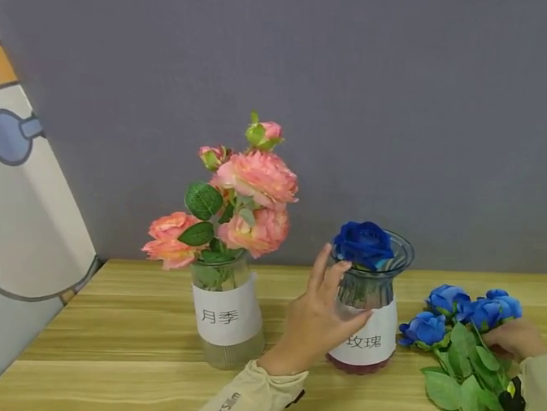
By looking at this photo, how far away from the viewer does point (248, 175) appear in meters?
0.351

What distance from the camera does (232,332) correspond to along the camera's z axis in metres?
0.487

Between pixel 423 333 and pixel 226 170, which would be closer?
pixel 226 170

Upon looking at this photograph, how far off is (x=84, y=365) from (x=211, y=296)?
0.224m

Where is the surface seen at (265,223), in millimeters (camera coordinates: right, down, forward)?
(-8, 21, 389)

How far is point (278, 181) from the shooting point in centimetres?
35.8

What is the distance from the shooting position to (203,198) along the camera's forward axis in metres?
0.397

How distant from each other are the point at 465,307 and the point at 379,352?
0.177 meters

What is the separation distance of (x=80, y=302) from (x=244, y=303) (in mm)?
321

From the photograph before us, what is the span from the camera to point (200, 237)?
0.407 meters

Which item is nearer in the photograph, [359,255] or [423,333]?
[359,255]

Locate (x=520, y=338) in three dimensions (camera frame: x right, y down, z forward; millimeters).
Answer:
(314, 190, 403)

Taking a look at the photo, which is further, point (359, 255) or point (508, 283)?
point (508, 283)

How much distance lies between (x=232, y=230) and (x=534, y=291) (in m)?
0.605

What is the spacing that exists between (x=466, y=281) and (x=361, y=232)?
0.422m

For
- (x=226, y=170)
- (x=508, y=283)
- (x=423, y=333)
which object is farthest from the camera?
(x=508, y=283)

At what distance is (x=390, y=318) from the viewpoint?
446mm

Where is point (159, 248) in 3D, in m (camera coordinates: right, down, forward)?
(-0.115, 0.051, 0.422)

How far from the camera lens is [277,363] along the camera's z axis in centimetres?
37.7

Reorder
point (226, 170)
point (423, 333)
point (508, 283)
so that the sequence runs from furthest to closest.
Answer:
point (508, 283) > point (423, 333) > point (226, 170)

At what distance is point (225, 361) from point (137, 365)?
0.384 feet

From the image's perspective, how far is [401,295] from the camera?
613 mm

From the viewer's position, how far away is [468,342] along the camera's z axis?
1.568 ft
